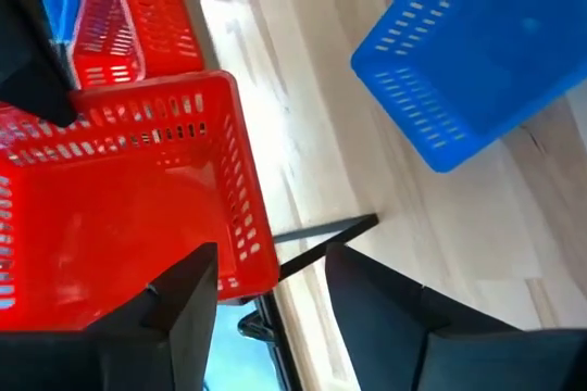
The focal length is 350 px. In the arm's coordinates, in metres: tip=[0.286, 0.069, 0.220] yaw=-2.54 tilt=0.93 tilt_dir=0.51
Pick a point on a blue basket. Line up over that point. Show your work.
Blue basket: at (464, 63)
Where the gripper would land: (531, 171)
Offset right in the picture ≈ -0.054 m
Offset up in the picture ≈ 0.075 m
Picture right, in the arm's axes = (cos(yaw), sin(yaw)) = (cos(-2.54), sin(-2.54)) = (-0.824, -0.566)
Picture up, in the arm's axes = (-sin(yaw), cos(yaw)) = (0.566, -0.824)
Move = offset right × picture right + offset up × picture up = -0.054 × (-0.824, -0.566) + 0.075 × (0.566, -0.824) = (0.087, -0.031) m
Target = tip + move = (0.286, 0.069) + (0.087, -0.031) = (0.373, 0.038) m
Distance to move = √(0.087² + (-0.031)²) = 0.092 m
Lined up before moving (within 0.02 m)? 0.092 ≥ 0.02, so no
